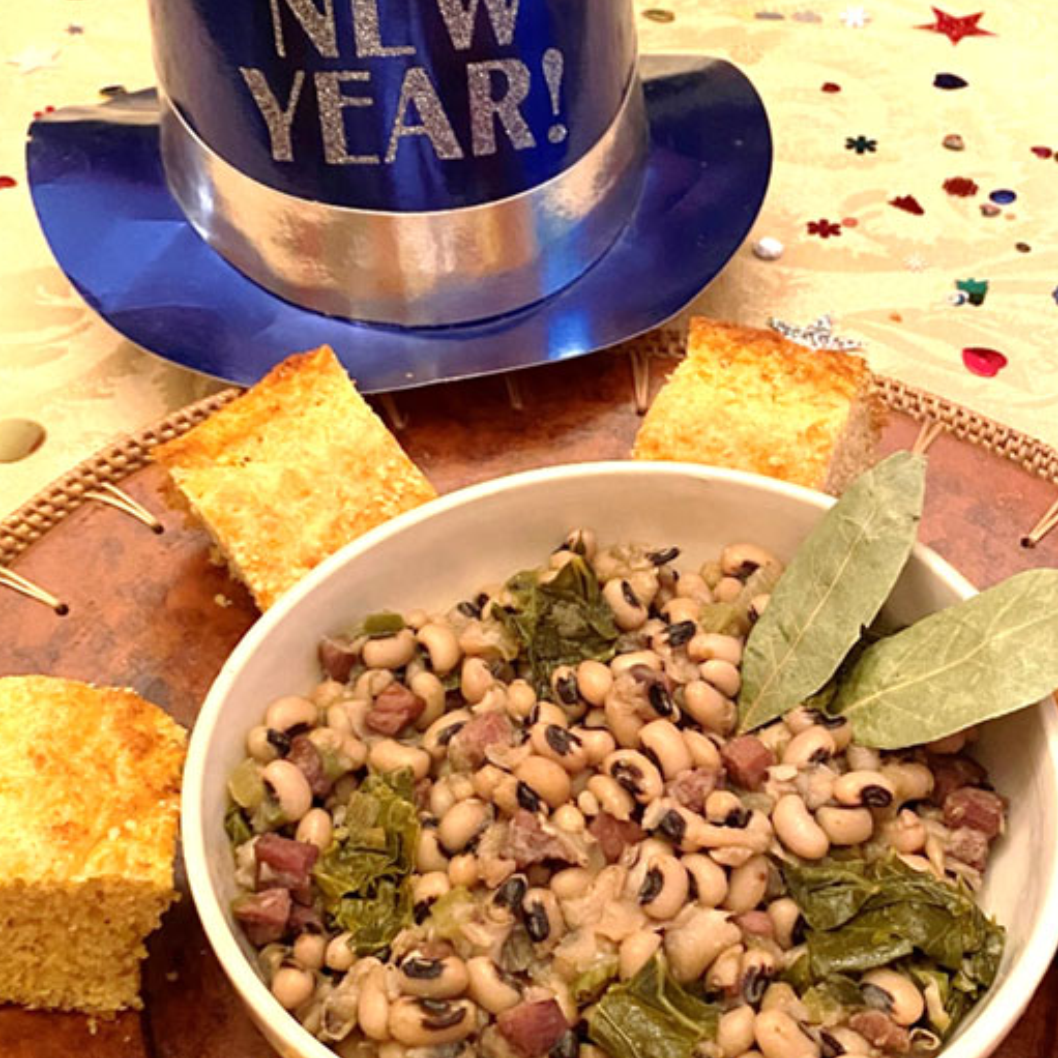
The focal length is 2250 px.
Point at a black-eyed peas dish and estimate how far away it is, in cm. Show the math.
Pixel: (607, 866)
Edge pixels: (228, 785), (998, 947)
Span in pixels = sqrt((998 - 228)^2 + (947 - 785)^2) = 787 px
True span ≈ 16.7 cm
Depth = focal length * true span / span in pixels = 2250 * 16.7 / 787 = 47.7 cm
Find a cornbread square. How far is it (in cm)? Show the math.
Pixel: (292, 473)
Edge pixels: (197, 516), (386, 429)
Span in pixels = sqrt((386 - 197)^2 + (516 - 429)^2) = 208 px
True span ≈ 5.0 cm
Depth = focal length * true span / span in pixels = 2250 * 5.0 / 208 = 54.1 cm
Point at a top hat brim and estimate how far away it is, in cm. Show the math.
Pixel: (263, 330)
Edge pixels: (59, 261), (754, 218)
Span in pixels = sqrt((754 - 59)^2 + (261 - 218)^2) = 696 px
True span ≈ 19.9 cm
Depth = focal length * true span / span in pixels = 2250 * 19.9 / 696 = 64.3 cm
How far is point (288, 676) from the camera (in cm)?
51.3
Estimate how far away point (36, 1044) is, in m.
0.469
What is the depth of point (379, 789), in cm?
49.2
